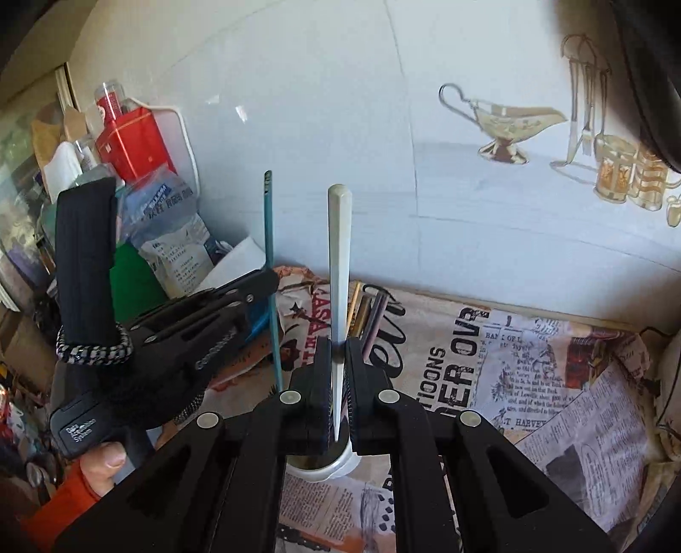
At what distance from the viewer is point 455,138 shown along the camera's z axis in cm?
21.2

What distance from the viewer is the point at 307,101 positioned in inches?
9.57

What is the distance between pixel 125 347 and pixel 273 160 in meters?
0.307

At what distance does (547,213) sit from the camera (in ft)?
0.690

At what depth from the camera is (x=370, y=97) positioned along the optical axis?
0.217m

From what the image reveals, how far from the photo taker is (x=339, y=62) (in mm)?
197

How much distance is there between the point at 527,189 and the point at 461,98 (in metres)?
0.116

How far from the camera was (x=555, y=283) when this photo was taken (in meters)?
0.257

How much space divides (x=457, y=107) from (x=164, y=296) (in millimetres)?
482

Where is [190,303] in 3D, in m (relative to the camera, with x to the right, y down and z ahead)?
(-0.099, 0.016, 0.163)

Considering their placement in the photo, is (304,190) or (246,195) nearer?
(304,190)

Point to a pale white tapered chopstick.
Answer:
(339, 255)

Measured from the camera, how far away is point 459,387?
299mm

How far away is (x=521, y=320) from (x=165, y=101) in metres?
0.639

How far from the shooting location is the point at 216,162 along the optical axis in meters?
0.358

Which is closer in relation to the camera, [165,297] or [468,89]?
[468,89]

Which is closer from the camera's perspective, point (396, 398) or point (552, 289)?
point (396, 398)

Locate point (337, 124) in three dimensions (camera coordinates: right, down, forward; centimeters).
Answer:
(0.5, -17.2, 25.4)
